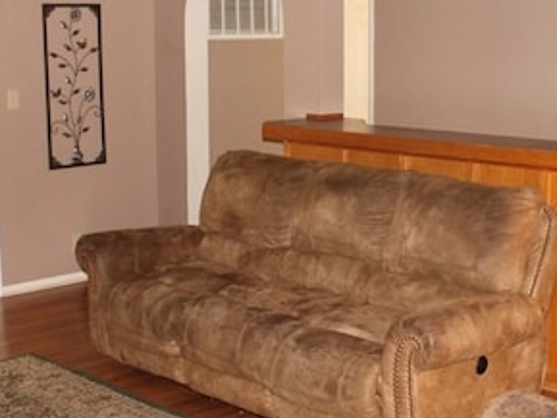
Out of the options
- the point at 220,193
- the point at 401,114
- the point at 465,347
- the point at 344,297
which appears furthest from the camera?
the point at 401,114

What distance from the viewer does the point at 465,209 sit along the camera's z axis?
4.10 meters

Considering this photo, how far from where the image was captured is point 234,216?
5111 millimetres

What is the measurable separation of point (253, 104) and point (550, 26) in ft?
9.73

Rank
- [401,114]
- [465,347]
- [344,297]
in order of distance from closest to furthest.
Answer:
1. [465,347]
2. [344,297]
3. [401,114]

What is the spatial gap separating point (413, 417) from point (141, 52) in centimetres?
414

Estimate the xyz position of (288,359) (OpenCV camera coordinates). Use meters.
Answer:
(0.04, 0.58, 3.91)

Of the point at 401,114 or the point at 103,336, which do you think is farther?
the point at 401,114

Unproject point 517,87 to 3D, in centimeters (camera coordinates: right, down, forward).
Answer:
(133, -68, 547)

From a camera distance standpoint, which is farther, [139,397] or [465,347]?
[139,397]

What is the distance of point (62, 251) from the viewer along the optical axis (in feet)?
22.3

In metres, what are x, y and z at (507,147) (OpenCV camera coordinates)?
(1.08, -0.29, 4.64)

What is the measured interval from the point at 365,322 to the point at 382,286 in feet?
0.88

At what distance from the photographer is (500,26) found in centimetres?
551

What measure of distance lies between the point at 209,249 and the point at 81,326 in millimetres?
1069

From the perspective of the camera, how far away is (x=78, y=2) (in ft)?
21.9

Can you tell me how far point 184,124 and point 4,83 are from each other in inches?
45.6

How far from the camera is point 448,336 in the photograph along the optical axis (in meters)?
3.54

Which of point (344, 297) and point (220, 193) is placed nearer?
point (344, 297)

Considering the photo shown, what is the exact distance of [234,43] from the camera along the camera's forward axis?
7.59 metres

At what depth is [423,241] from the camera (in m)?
4.22

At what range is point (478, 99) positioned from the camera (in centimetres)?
568

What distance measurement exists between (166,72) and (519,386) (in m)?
3.82
